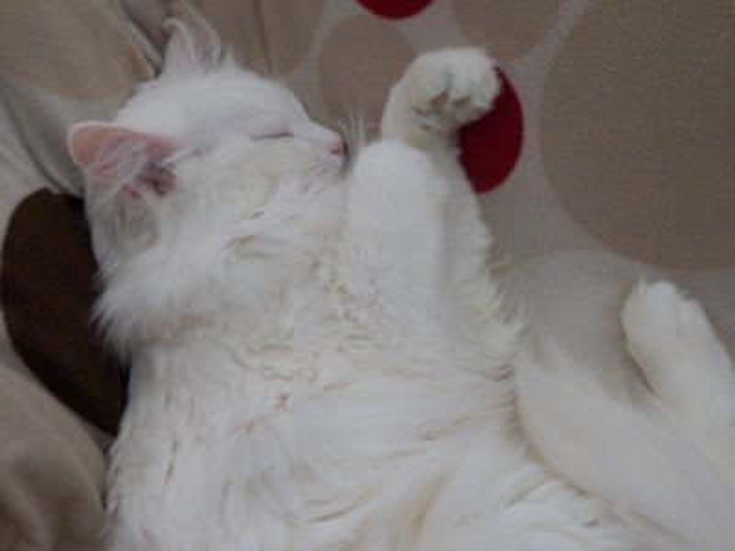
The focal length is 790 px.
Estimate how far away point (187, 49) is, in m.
0.49
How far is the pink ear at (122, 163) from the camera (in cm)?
46.0
